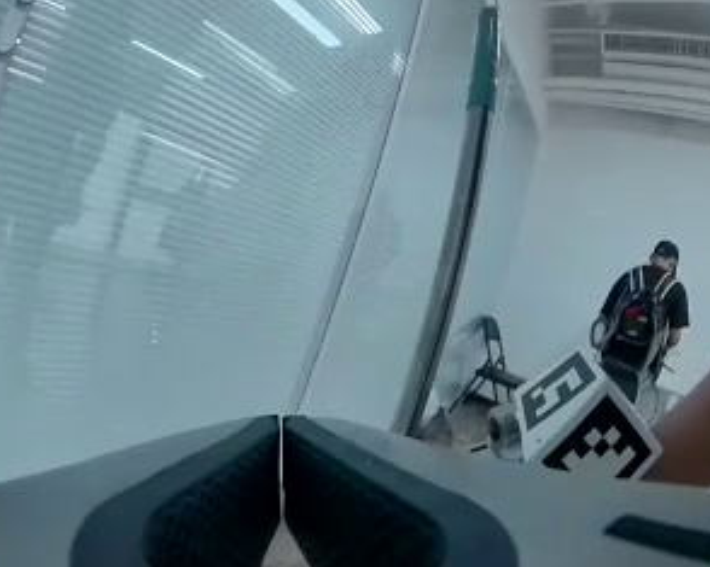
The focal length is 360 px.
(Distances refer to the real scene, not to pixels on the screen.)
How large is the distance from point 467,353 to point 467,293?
0.61 meters

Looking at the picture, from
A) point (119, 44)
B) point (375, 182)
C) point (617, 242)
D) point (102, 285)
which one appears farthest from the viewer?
point (617, 242)

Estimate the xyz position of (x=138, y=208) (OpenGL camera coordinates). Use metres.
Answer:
(-0.414, 0.141, -0.612)

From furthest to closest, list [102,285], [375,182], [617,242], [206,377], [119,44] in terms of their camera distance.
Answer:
[617,242]
[375,182]
[206,377]
[102,285]
[119,44]

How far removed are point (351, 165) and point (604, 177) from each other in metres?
2.65

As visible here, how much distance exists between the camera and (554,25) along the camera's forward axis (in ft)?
8.14

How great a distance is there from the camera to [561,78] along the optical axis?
8.345 feet

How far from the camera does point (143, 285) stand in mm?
669

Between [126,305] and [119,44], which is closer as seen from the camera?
[119,44]

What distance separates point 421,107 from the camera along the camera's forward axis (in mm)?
1275

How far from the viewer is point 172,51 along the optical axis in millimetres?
555

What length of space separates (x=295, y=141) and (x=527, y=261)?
255.0cm

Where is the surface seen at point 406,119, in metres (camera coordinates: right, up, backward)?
(0.197, 0.574, -1.222)

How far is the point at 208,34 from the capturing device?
60.0 cm

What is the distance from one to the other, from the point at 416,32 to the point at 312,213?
79.1cm

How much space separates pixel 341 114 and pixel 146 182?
594 millimetres

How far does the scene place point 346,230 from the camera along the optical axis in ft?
3.74

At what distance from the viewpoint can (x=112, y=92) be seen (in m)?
0.50

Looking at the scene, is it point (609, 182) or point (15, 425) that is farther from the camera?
point (609, 182)

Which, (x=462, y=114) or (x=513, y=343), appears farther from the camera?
(x=513, y=343)

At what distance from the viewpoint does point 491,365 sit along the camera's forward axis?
108.74 inches

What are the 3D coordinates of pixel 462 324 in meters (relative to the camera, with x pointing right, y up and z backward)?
(0.689, -0.266, -2.361)

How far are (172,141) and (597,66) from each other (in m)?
3.44
